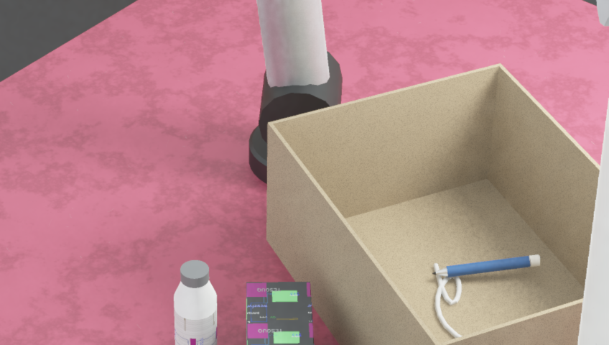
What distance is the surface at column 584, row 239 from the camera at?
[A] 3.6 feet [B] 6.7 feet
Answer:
B
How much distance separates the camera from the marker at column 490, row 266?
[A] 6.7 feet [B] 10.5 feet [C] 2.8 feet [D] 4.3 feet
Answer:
A
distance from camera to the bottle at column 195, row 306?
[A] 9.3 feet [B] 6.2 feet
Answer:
B
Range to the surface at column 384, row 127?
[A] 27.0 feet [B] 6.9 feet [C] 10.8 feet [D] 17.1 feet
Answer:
B
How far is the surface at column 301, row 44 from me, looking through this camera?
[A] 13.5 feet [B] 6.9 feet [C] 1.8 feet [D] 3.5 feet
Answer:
B
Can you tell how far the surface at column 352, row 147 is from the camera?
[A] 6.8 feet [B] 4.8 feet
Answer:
A
